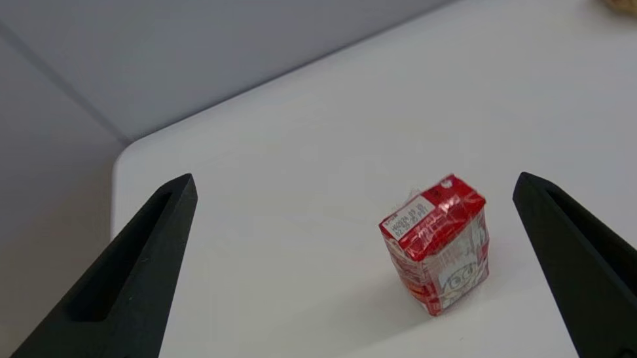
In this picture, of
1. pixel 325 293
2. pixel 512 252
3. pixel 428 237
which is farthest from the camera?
pixel 325 293

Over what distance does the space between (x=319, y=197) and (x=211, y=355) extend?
5.68 inches

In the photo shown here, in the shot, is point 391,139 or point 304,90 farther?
point 304,90

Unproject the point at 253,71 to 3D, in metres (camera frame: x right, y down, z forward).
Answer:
(-0.065, -0.107, 0.429)

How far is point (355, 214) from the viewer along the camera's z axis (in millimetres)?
328

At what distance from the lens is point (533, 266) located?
0.265m

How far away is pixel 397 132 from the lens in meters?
0.361

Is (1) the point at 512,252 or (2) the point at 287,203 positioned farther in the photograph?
(2) the point at 287,203

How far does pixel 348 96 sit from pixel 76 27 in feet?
0.770

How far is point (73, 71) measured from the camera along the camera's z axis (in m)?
0.380

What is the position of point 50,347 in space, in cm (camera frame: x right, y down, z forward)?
(-4.3, 2.7, 6.7)

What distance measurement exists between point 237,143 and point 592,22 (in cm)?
33.3

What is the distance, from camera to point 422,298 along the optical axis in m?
0.250

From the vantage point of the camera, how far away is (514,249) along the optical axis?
0.275 m

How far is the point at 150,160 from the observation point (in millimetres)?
436

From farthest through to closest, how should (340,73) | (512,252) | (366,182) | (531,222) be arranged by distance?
(340,73) > (366,182) > (512,252) > (531,222)

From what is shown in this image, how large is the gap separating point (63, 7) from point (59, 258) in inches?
14.18

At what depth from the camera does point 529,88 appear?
1.131ft

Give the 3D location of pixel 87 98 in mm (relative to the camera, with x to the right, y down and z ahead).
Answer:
(-216, -75, 404)

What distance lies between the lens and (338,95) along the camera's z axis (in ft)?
1.334

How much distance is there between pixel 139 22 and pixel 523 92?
1.061 feet

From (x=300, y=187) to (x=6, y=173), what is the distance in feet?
1.049

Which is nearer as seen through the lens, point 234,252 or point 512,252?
point 512,252
